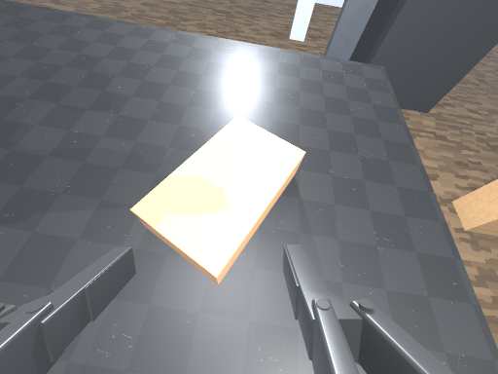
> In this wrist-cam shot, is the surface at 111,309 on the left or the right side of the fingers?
left
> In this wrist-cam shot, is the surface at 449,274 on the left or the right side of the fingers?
right
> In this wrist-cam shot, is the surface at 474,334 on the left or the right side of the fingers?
right
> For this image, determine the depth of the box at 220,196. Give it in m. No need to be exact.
about 0.24 metres
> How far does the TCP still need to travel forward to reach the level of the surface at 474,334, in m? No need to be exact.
about 0.09 metres
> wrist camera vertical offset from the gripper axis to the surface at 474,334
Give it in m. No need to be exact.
0.16 metres down
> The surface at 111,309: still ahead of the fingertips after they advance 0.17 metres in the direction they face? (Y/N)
N
